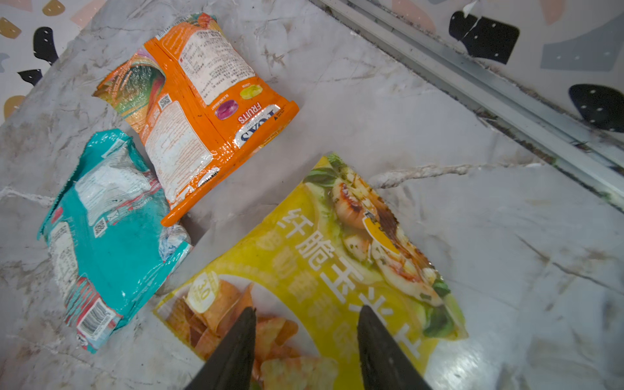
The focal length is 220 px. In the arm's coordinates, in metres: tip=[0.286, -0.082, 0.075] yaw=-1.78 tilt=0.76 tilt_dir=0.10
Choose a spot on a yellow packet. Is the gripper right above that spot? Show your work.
Yellow packet: at (321, 263)
Spot straight below the gripper: (315, 312)
Error right in the image ≈ 0.003 m
Error up in the image ≈ 0.021 m
Image right, in the arm's axes = (cos(yaw), sin(yaw)) = (cos(-1.78), sin(-1.78)) = (-0.208, -0.978)
Image up, in the arm's axes = (-sin(yaw), cos(yaw)) = (0.978, -0.208)
Move = error right * image right + error up * image up = 0.003 * (-0.208, -0.978) + 0.021 * (0.978, -0.208) = (0.020, -0.007) m
New position = tip + move = (0.286, -0.082) + (0.020, -0.007) = (0.306, -0.089) m
Distance to move = sqrt(0.020^2 + (-0.007)^2) = 0.021 m
Lined up (within 0.02 m)? 0.021 >= 0.02, so no
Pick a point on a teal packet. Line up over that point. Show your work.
Teal packet: at (111, 243)
Spot straight below the gripper: (315, 312)
Error right in the image ≈ -0.173 m
Error up in the image ≈ 0.033 m
Image right, in the arm's axes = (cos(yaw), sin(yaw)) = (cos(-1.78), sin(-1.78)) = (-0.208, -0.978)
Image up, in the arm's axes = (-sin(yaw), cos(yaw)) = (0.978, -0.208)
Move = error right * image right + error up * image up = -0.173 * (-0.208, -0.978) + 0.033 * (0.978, -0.208) = (0.068, 0.162) m
New position = tip + move = (0.286, -0.082) + (0.068, 0.162) = (0.354, 0.080) m
Distance to move = sqrt(0.068^2 + 0.162^2) = 0.176 m
Lined up before moving (within 0.02 m)? 0.176 >= 0.02, so no
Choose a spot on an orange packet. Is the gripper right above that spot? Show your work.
Orange packet: at (196, 111)
Spot straight below the gripper: (315, 312)
Error right in the image ≈ -0.095 m
Error up in the image ≈ 0.124 m
Image right, in the arm's axes = (cos(yaw), sin(yaw)) = (cos(-1.78), sin(-1.78)) = (-0.208, -0.978)
Image up, in the arm's axes = (-sin(yaw), cos(yaw)) = (0.978, -0.208)
Move = error right * image right + error up * image up = -0.095 * (-0.208, -0.978) + 0.124 * (0.978, -0.208) = (0.141, 0.067) m
New position = tip + move = (0.286, -0.082) + (0.141, 0.067) = (0.427, -0.015) m
Distance to move = sqrt(0.141^2 + 0.067^2) = 0.156 m
Lined up (within 0.02 m)? 0.156 >= 0.02, so no
